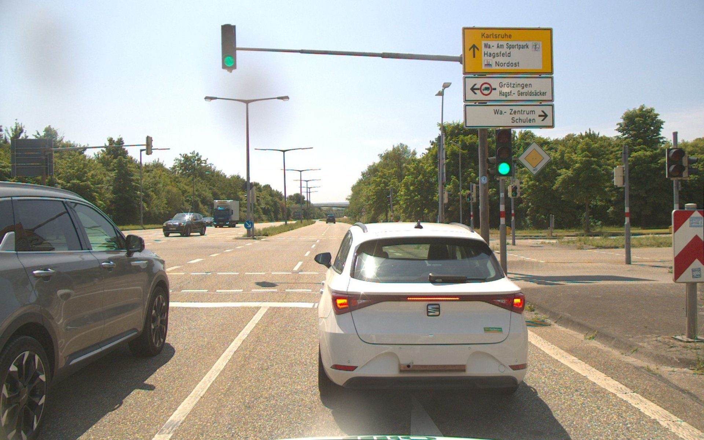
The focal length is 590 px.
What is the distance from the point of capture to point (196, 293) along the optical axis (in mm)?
11562

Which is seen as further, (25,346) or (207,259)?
(207,259)

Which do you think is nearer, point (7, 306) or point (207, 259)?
point (7, 306)

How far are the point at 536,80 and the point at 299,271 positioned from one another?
833 centimetres

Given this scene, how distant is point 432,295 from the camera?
4.29 metres

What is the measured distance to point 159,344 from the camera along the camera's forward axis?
6.32 meters

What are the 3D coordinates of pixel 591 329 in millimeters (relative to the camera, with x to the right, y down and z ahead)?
(3007, 1385, 7627)

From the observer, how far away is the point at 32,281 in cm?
396

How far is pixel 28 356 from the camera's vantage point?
3806 millimetres

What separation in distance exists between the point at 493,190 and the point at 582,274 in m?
43.8

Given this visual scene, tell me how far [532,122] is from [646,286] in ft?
20.9

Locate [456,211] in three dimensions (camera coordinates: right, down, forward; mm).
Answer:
(9939, -471, 59807)

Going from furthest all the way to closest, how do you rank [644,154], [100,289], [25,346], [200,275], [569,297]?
1. [644,154]
2. [200,275]
3. [569,297]
4. [100,289]
5. [25,346]

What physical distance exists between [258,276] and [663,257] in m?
14.4

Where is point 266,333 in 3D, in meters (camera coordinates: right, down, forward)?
(-1.18, 1.44, 7.65)

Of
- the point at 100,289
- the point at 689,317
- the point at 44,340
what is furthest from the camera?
the point at 689,317

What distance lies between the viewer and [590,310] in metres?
8.72

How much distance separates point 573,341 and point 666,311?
217 centimetres

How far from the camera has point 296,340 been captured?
740 centimetres

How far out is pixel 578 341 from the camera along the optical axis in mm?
7166

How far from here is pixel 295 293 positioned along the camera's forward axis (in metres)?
11.8

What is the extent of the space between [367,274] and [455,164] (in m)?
57.6

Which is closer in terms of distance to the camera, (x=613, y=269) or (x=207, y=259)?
(x=613, y=269)
